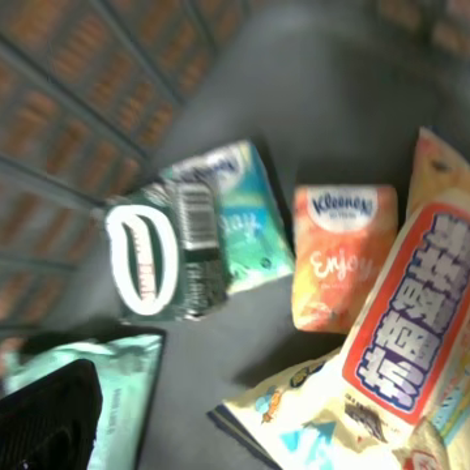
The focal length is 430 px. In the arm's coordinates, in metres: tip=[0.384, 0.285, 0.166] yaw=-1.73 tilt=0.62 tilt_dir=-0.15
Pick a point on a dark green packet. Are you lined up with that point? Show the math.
Dark green packet: at (169, 268)
Spot straight below the gripper: (298, 339)
Gap right in the image ≈ -0.058 m
Gap up in the image ≈ 0.034 m
Image right, in the arm's axes = (cos(yaw), sin(yaw)) = (cos(-1.73), sin(-1.73)) = (-0.159, -0.987)
Image up, in the arm's axes = (-sin(yaw), cos(yaw)) = (0.987, -0.159)
Move = gap right × image right + gap up × image up = -0.058 × (-0.159, -0.987) + 0.034 × (0.987, -0.159) = (0.043, 0.052) m
New position = tip + move = (0.384, 0.285) + (0.043, 0.052) = (0.427, 0.337) m
Length of the move = √(0.043² + 0.052²) = 0.067 m
Lined up (within 0.02 m)? 0.067 ≥ 0.02, so no
